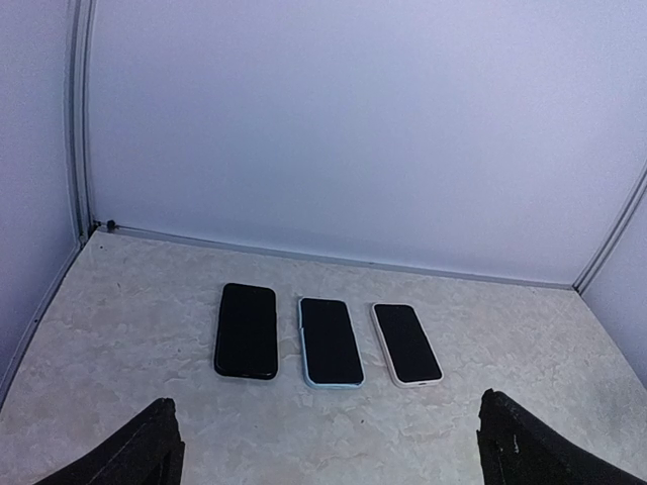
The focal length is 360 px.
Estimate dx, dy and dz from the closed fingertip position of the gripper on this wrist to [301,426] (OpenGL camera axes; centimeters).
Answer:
(-2.6, -15.2, -26.5)

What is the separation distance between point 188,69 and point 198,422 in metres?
0.45

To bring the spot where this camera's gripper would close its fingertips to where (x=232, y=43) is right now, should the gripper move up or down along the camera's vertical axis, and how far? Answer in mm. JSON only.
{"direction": "up", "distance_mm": 325}

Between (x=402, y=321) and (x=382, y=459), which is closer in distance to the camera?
(x=382, y=459)

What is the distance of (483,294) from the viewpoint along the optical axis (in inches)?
26.01

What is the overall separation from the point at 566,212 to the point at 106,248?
3.025ft

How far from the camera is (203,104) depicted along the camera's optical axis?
1.556ft

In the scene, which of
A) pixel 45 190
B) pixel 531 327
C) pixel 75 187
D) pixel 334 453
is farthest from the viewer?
pixel 531 327

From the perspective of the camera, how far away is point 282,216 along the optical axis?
60.7 centimetres

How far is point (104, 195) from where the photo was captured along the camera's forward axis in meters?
0.53

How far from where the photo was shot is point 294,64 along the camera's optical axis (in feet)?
1.51

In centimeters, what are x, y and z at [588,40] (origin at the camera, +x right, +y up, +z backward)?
(48.3, 37.0, -45.2)

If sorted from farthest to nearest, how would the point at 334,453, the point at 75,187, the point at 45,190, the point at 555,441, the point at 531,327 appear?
the point at 531,327, the point at 75,187, the point at 45,190, the point at 334,453, the point at 555,441

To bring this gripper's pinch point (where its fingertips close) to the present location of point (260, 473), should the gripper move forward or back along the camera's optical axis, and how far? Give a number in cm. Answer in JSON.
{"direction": "forward", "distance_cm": 20.7}

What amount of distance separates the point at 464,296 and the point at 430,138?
0.985ft

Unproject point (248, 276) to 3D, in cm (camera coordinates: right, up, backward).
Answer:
(-11.7, -5.1, -54.0)

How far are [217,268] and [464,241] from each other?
478mm

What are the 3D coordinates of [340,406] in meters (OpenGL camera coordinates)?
(0.018, -0.193, -0.393)

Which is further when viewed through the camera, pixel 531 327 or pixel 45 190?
pixel 531 327

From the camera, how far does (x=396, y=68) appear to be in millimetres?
477

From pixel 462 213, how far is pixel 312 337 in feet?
1.26

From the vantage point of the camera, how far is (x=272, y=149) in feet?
1.75

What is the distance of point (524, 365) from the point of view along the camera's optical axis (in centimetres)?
51.5

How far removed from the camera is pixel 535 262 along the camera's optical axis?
29.99 inches

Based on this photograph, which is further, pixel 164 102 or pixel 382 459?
pixel 164 102

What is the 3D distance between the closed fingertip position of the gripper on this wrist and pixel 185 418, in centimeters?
30.8

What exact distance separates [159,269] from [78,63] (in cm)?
33.4
